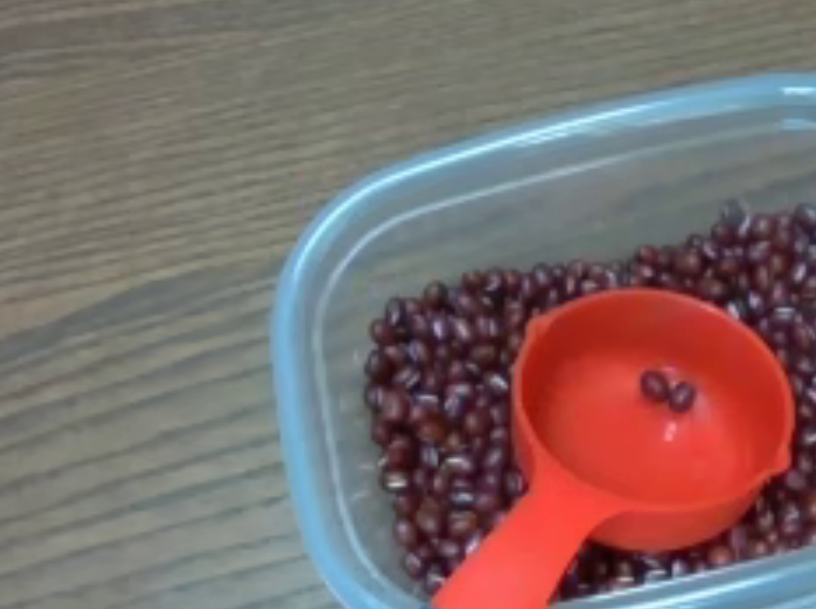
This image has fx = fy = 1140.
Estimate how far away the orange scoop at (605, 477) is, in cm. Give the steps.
Actual size ≈ 5.2 cm
Opposite edges: (516, 446), (734, 522)
Size in the image = √((734 − 516)² + (522 − 446)²) = 231 px
Distance from the camera = focal length × actual size ÷ size in the image = 1140 × 5.2 ÷ 231 = 25.7 cm
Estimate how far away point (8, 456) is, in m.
0.33
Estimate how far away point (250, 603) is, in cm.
31.2
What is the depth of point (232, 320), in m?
0.34
